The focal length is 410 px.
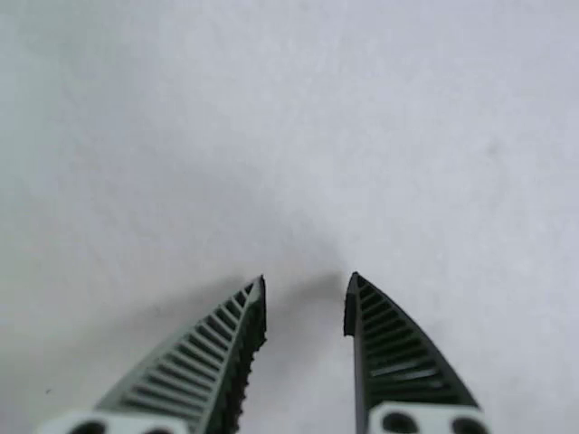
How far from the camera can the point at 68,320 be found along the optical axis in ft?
0.412

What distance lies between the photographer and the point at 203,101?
0.438 feet

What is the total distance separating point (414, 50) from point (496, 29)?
0.101 ft

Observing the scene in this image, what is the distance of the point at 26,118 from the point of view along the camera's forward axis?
0.423 feet

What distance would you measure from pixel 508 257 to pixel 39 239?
0.495ft

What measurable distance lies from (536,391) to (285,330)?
0.086 meters

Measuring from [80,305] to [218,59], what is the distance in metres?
0.090

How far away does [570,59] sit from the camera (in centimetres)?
14.4

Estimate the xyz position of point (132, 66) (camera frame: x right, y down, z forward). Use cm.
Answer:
(-5.1, -4.9, 13.3)

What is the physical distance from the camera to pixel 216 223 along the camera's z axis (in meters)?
0.130

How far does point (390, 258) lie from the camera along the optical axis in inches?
5.27

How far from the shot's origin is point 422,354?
8.9cm

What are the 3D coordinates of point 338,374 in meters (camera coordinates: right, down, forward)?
(0.016, 0.050, 0.130)

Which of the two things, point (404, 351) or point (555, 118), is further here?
point (555, 118)

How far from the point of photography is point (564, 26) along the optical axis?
0.145m

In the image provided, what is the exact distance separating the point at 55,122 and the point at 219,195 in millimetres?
56

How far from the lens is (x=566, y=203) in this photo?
0.140 m

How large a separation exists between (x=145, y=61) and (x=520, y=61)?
12.8cm

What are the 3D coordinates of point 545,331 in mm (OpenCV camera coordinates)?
(85, 38, 136)

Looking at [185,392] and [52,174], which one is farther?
[52,174]

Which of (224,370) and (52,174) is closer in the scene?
(224,370)
